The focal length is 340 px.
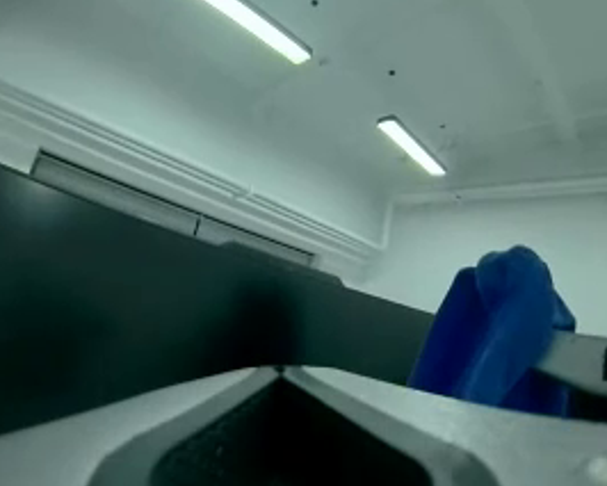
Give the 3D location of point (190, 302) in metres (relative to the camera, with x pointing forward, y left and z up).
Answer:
(0.215, 0.072, -0.039)

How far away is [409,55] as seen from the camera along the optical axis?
2.714 m

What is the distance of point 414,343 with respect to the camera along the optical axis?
1.270 ft

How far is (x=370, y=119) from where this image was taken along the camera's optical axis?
3.679 metres

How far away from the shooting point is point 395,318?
0.365 metres

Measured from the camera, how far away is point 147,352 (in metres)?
0.194

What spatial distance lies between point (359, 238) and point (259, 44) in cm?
251.7

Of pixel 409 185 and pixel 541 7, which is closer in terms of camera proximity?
pixel 541 7

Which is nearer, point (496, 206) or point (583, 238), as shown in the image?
point (583, 238)

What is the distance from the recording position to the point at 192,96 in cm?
310.5

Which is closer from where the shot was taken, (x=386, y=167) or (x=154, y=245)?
(x=154, y=245)

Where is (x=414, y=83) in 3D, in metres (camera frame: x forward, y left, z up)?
(3.023, -1.084, 1.503)

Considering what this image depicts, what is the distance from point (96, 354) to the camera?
17.4cm

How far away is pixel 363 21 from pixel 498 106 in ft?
5.303

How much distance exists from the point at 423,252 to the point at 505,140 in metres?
1.643

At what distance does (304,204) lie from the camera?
158.90 inches

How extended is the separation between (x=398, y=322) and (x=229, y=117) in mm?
3445

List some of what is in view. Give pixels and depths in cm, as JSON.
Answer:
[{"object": "monitor", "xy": [42, 316], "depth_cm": 15.5}, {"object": "cloth", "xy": [498, 320], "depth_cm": 19.1}]
